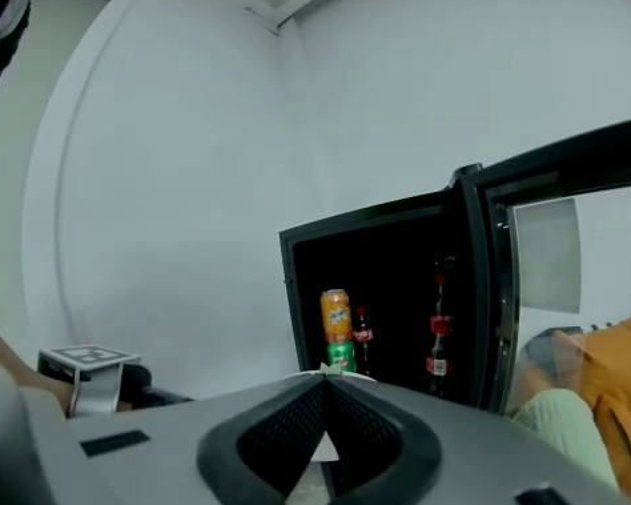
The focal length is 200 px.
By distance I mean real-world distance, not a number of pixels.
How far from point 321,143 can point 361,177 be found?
290 mm

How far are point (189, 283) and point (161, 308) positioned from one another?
0.367ft

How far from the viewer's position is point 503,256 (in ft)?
0.564

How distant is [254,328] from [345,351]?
0.430 m

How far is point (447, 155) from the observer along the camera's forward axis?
24.13 inches

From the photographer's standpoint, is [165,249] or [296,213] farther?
[296,213]

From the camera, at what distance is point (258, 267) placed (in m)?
0.764

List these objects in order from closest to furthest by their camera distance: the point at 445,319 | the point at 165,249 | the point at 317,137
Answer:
the point at 445,319, the point at 165,249, the point at 317,137

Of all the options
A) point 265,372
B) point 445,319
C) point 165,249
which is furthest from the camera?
point 265,372

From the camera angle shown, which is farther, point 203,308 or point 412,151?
point 412,151

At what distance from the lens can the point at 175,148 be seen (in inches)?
22.74

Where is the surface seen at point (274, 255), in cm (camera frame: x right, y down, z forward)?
(-16.9, 0.9, 83.2)

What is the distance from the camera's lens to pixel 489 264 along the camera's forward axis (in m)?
0.180

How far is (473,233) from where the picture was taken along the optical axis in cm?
19.2

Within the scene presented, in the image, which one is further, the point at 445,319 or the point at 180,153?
the point at 180,153

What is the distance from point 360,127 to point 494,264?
847 mm

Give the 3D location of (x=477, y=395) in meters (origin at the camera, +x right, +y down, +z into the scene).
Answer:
(0.208, 0.177, 0.173)

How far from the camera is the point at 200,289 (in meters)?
0.582

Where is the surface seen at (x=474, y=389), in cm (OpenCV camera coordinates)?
(20.3, 16.9, 17.6)

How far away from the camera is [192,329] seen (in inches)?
21.12

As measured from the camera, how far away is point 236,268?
691mm

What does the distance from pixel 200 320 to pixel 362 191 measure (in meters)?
0.766

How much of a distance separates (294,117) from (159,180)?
0.789 m
